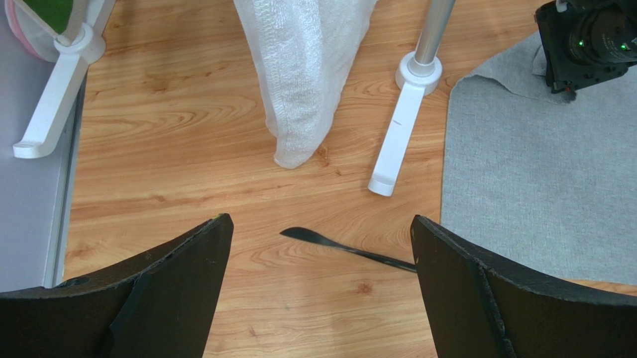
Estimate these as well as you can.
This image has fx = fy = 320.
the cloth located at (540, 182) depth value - 398 mm
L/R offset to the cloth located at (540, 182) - 270 mm right
